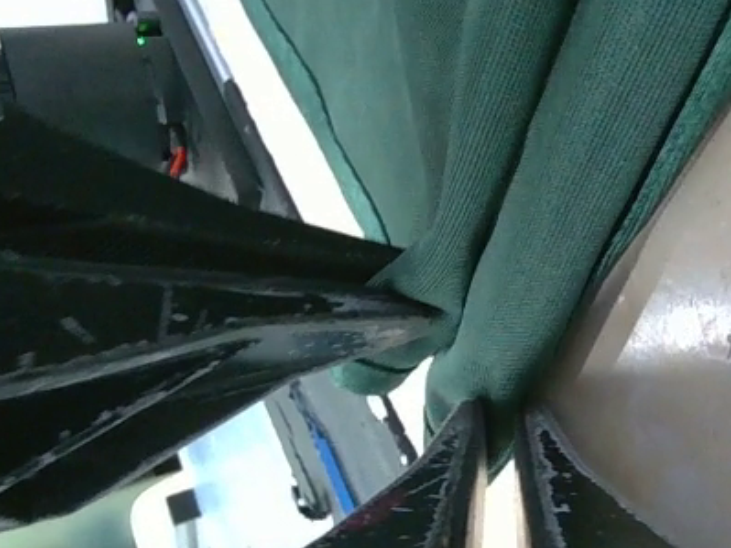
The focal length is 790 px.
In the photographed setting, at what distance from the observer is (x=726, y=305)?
0.093m

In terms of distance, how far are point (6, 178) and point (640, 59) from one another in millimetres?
82

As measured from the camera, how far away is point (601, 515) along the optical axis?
0.283ft

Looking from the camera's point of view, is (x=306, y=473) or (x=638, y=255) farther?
(x=306, y=473)

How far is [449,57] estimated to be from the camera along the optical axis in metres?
0.139

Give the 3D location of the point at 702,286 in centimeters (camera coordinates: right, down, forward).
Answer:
(4.4, 0.2, 9.7)

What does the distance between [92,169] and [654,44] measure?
79 millimetres

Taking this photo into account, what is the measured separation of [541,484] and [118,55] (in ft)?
0.986

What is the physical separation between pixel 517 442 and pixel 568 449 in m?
0.021

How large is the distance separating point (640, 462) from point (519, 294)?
0.033 meters

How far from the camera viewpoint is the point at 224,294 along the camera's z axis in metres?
0.126

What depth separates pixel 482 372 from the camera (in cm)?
13.4

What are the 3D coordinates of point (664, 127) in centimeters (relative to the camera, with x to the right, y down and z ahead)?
(3.6, -1.8, 9.2)

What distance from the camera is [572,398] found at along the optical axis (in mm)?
132

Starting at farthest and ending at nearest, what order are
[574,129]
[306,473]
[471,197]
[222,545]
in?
[222,545] → [306,473] → [471,197] → [574,129]

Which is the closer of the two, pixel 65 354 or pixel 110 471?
pixel 65 354

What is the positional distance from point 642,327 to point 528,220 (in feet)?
0.075

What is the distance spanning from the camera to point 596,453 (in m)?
0.129

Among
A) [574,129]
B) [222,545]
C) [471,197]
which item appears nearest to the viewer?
[574,129]

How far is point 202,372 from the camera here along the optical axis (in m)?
0.129

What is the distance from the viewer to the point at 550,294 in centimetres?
11.6

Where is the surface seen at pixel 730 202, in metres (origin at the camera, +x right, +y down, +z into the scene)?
(0.044, -0.009, 0.090)
